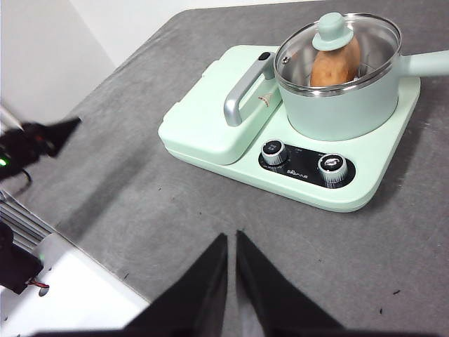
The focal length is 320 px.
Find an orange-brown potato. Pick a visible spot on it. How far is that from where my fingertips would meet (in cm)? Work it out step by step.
Where the fingertips would meet: at (232, 243), depth ≈ 12.3 cm
Orange-brown potato: at (335, 67), depth ≈ 40.3 cm
Ahead = object depth - fingertip depth = 40.3 - 12.3 = 28.0 cm
Right of the fingertips ≈ 13.3 cm
Down from the fingertips ≈ -15.7 cm
Distance = sqrt(ahead^2 + right^2 + down^2) = sqrt(28.0^2 + 13.3^2 + (-15.7)^2) = 34.7 cm
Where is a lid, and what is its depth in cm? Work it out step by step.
Pixel: (377, 35)
Edges: (276, 54), (396, 54)
Size in the image = 396 - 276 = 120 px
Real size ≈ 14.9 cm
Distance = focal length * real size / size in the image = 320 * 14.9 / 120 = 39.7 cm
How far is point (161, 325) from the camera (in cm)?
6.7
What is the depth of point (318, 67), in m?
0.415
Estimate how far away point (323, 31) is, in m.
0.379
